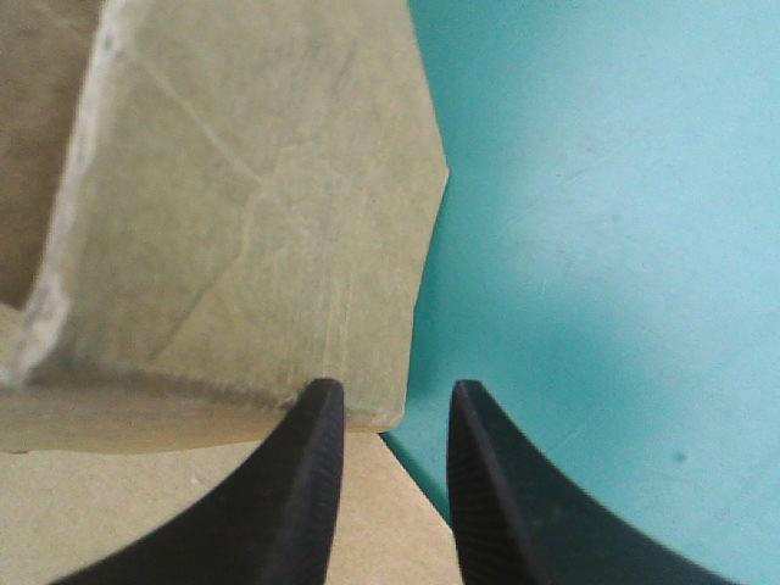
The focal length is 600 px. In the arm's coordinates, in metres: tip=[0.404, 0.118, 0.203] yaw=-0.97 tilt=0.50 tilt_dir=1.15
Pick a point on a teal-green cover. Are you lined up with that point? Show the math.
Teal-green cover: pixel (609, 219)
Spot straight below the gripper: (473, 365)
Gap right in the image ≈ 0.050 m
Gap up in the image ≈ 0.057 m
Image right, in the arm's axes = (cos(yaw), sin(yaw)) = (cos(-0.97), sin(-0.97)) = (0.565, -0.825)
Image up, in the arm's axes = (-sin(yaw), cos(yaw)) = (0.825, 0.565)
Move = gap right × image right + gap up × image up = 0.050 × (0.565, -0.825) + 0.057 × (0.825, 0.565) = (0.075, -0.009) m
Goal = tip + move = (0.404, 0.118) + (0.075, -0.009) = (0.479, 0.109) m
Length of the move = √(0.075² + (-0.009)²) = 0.076 m
Lined up (within 0.02 m)? 0.076 ≥ 0.02, so no
